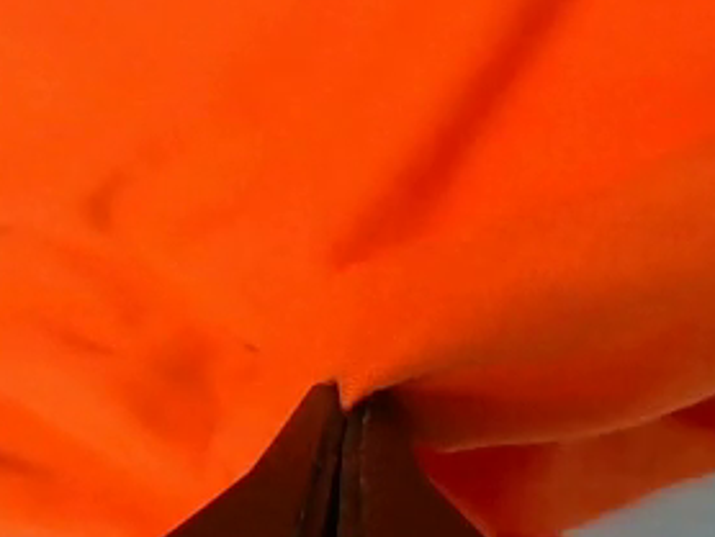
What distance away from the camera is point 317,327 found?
219mm

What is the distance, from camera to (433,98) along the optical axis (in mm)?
196

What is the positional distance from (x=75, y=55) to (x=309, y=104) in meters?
0.058

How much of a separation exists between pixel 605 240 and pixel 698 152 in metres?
0.025

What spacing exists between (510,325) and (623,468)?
0.059m

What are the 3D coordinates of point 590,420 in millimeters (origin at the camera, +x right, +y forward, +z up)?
(38, 163, -25)

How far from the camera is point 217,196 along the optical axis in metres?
0.223

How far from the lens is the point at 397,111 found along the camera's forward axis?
0.200m

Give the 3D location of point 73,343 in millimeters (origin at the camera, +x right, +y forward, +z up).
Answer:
(-69, 249, -18)

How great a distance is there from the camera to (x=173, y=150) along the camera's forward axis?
0.224 metres

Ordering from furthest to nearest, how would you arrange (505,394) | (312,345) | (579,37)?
(312,345)
(579,37)
(505,394)

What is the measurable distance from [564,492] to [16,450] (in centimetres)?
15.3

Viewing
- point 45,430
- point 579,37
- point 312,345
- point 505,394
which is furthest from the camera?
point 45,430

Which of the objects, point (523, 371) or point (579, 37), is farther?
point (579, 37)

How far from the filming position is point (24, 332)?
254 mm

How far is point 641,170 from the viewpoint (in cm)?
18.2

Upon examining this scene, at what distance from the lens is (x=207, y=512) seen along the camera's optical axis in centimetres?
9.5

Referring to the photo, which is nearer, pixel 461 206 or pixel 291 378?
pixel 461 206

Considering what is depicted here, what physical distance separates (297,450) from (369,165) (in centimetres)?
10.3

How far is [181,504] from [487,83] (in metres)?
0.129

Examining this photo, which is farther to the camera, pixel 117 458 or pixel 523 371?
pixel 117 458

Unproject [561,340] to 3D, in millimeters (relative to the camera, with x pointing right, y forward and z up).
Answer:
(32, 158, -11)

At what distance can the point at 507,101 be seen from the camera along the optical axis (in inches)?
7.64
